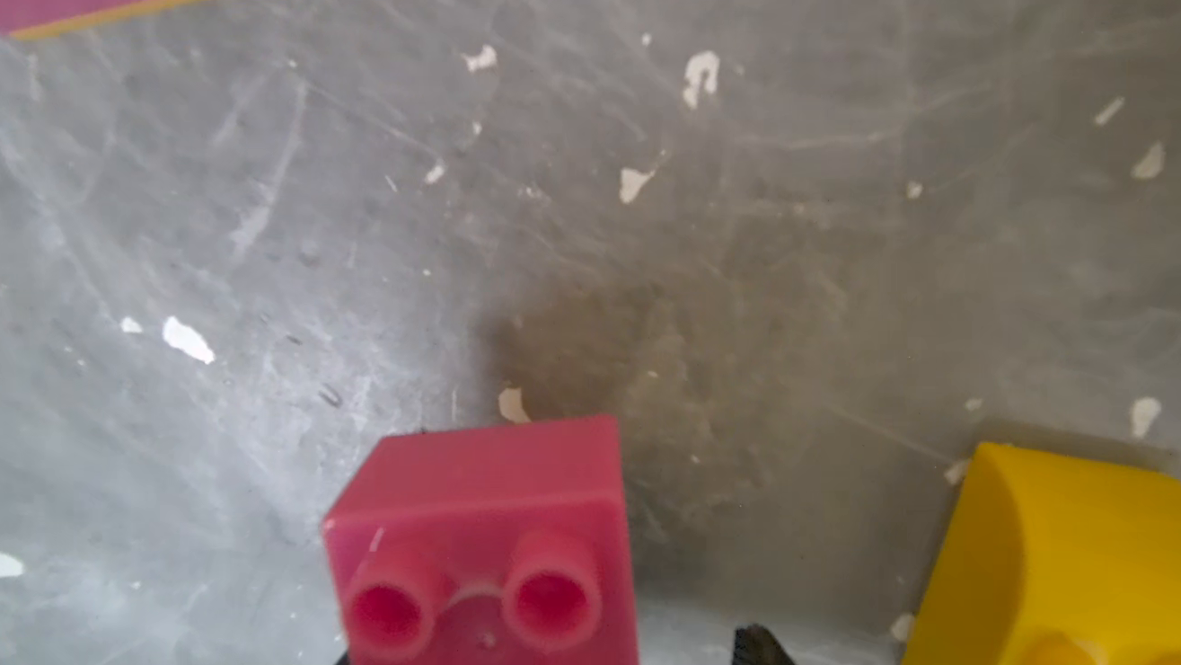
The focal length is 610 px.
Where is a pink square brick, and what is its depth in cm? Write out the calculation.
Location: (476, 525)
Edge pixels: (344, 624), (633, 596)
Size in the image = sqrt((633 - 344)**2 + (624 - 596)**2) = 290 px
Physical size ~ 3.1 cm
Distance from the camera = focal length * physical size / size in the image = 610 * 3.1 / 290 = 6.5 cm
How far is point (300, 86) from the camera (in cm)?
9.1
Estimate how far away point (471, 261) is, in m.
0.096
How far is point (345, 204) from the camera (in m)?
0.095
